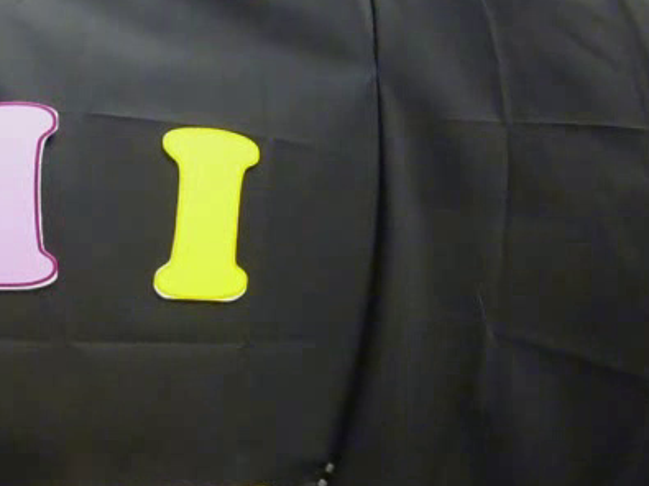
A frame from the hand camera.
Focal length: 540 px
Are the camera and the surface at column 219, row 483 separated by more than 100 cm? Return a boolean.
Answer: false
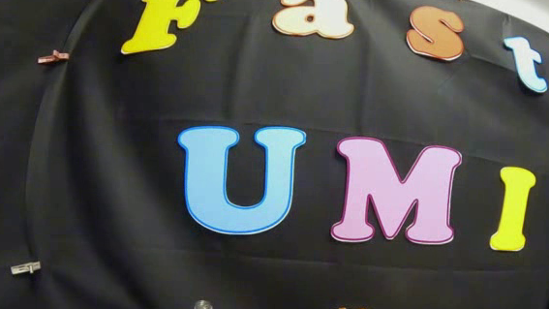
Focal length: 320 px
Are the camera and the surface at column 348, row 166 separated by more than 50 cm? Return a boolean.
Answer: true
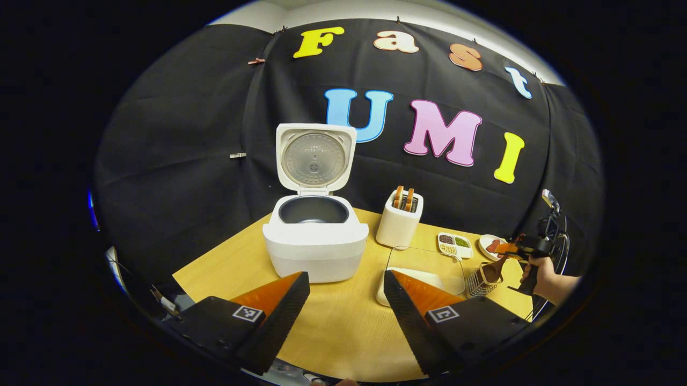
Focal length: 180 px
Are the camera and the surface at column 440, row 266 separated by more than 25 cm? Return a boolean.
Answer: true
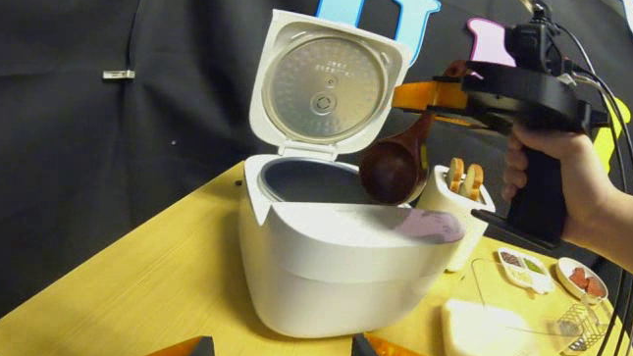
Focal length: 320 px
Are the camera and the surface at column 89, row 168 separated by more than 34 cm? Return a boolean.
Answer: true
